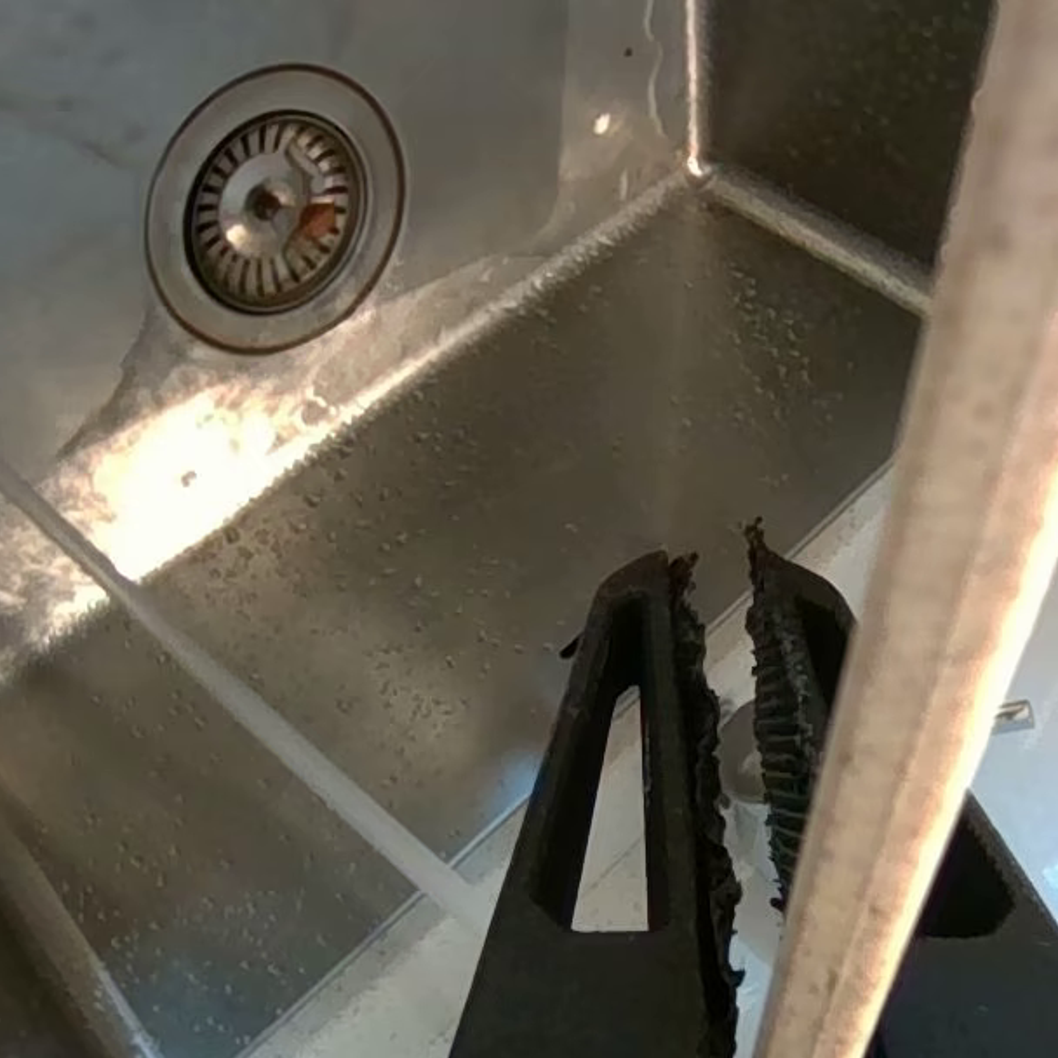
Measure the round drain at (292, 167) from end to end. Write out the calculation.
Actual size ≈ 11.6 cm
Opposite edges: (215, 342), (334, 74)
Size in pixels = √((334 − 215)² + (342 − 74)²) = 293 px
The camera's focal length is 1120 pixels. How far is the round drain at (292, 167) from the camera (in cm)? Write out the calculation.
Distance from the camera = focal length × actual size / size in pixels = 1120 × 11.6 / 293 = 44.3 cm
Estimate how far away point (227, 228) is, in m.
0.440
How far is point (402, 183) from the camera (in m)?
0.487
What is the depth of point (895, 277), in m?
0.564
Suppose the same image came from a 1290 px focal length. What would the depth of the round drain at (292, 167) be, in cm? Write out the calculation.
Distance from the camera = focal length × actual size / size in pixels = 1290 × 11.6 / 293 = 51.1 cm
